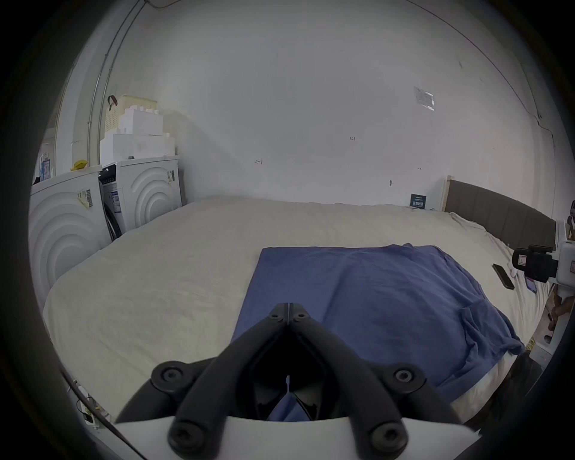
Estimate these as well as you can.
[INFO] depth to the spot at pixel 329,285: 0.35 meters.
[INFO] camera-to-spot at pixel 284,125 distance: 1.01 meters.
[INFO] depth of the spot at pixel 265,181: 1.16 meters.
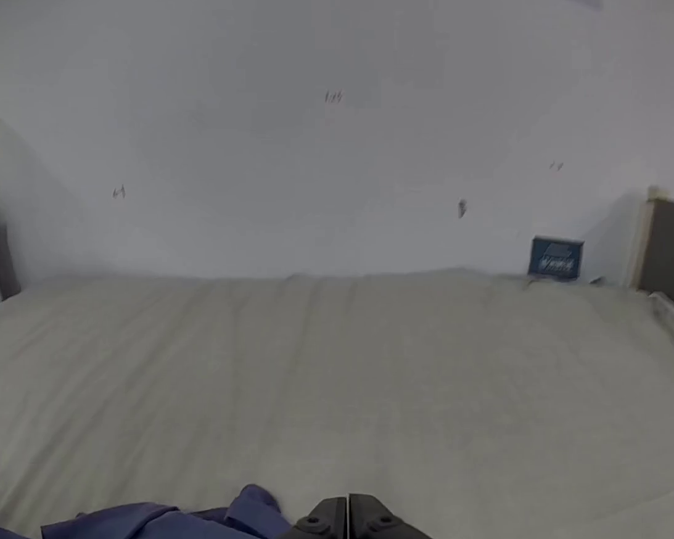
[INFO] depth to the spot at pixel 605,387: 0.37 meters.
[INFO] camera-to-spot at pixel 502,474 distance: 0.26 meters.
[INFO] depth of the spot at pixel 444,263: 0.94 meters.
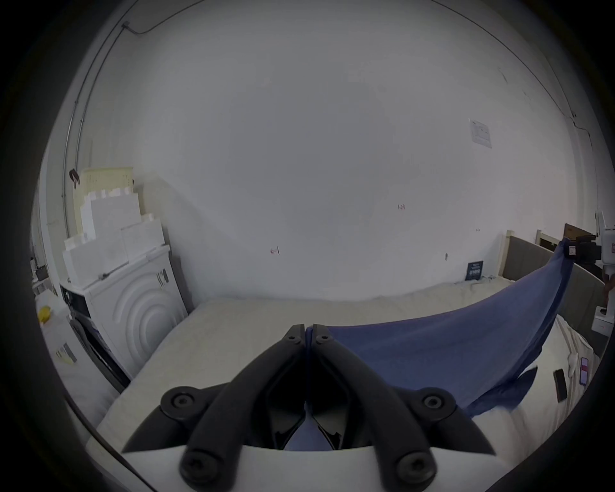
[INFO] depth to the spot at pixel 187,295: 1.02 meters.
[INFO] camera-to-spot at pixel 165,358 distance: 0.47 meters.
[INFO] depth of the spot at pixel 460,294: 0.76 meters.
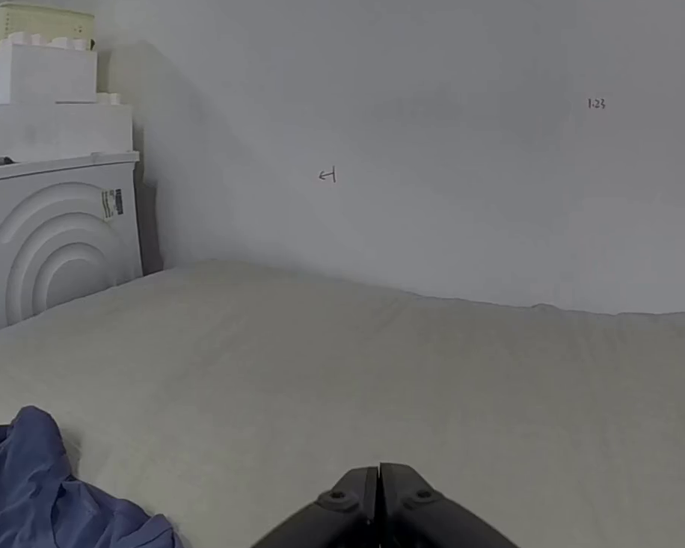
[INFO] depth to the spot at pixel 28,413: 0.37 meters.
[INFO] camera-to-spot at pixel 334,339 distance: 0.70 meters.
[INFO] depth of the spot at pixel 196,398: 0.52 meters.
